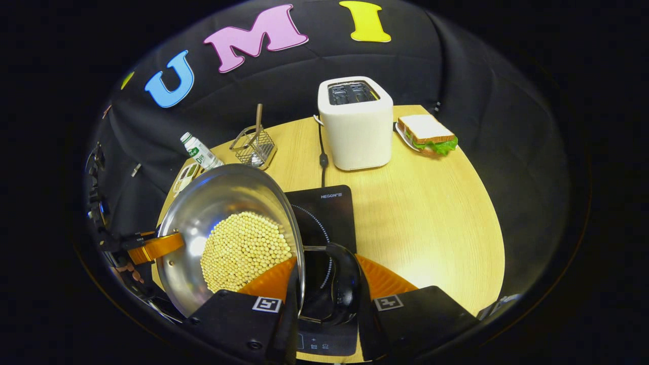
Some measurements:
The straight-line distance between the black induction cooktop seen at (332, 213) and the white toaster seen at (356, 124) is sixteen centimetres.
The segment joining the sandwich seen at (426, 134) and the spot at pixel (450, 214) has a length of twenty centimetres.
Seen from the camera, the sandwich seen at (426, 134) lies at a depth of twenty-nine centimetres.
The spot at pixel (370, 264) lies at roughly twelve centimetres from the camera.
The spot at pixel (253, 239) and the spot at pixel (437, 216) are thirty centimetres apart.
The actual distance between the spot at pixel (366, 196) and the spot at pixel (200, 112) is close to eighty-three centimetres.
